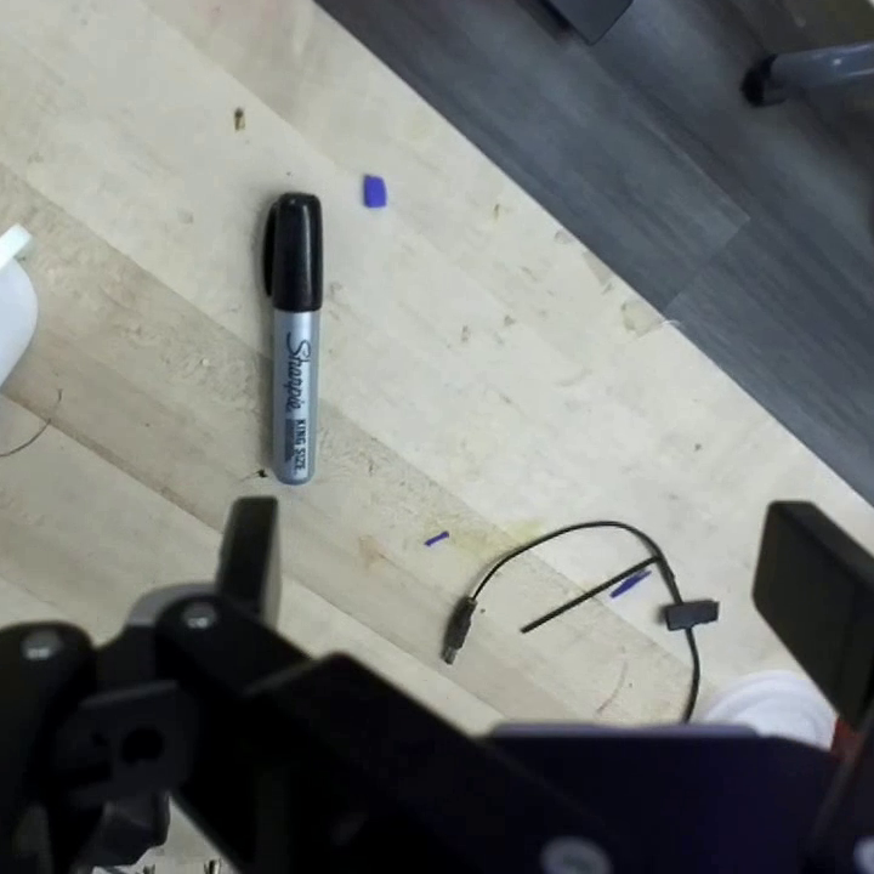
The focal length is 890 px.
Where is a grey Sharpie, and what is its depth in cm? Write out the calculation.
Location: (293, 232)
Edge pixels: (292, 193), (292, 483)
Size in the image = 483 − 193 = 290 px
Actual size ≈ 13.7 cm
Distance from the camera = focal length × actual size ÷ size in the image = 890 × 13.7 ÷ 290 = 42.0 cm
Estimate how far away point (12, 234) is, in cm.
33.3
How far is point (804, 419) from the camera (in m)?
1.511
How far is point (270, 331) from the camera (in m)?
0.422
